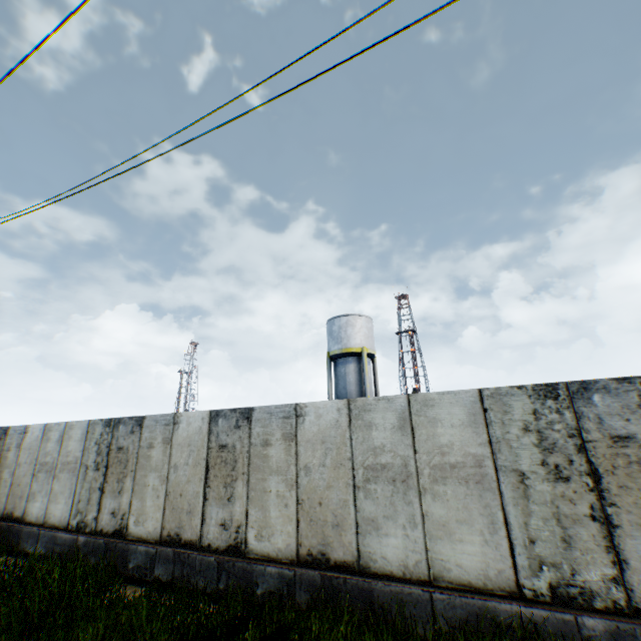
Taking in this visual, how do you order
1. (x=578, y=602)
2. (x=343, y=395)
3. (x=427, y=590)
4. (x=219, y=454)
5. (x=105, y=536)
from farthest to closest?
(x=343, y=395) → (x=105, y=536) → (x=219, y=454) → (x=427, y=590) → (x=578, y=602)

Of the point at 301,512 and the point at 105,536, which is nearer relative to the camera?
the point at 301,512

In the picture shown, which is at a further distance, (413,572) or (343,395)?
(343,395)

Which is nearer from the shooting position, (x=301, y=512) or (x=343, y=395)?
(x=301, y=512)

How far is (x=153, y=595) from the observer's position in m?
6.42

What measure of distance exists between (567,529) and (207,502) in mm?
6727

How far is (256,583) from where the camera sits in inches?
242

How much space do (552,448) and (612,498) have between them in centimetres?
85

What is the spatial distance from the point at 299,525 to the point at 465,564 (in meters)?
2.92

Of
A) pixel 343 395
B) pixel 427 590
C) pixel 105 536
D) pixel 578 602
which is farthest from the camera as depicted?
pixel 343 395

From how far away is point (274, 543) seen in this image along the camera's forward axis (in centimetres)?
631

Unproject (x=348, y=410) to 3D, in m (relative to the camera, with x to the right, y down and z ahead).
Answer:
(0.55, 1.81, 6.46)

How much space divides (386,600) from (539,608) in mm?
2181

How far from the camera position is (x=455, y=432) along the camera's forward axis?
5.52 m

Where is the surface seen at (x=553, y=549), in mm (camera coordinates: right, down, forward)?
(3306, 3250, 4551)

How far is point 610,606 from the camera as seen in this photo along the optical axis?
416 cm

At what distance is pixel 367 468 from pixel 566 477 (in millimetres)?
3055

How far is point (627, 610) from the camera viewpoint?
409 centimetres

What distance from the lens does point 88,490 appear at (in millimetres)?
9062

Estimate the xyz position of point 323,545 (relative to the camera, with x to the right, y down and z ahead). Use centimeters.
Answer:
(5, 415, 591)

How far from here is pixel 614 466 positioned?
178 inches

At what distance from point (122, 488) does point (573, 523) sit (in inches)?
387

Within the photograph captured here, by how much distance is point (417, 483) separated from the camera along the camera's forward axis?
18.2ft
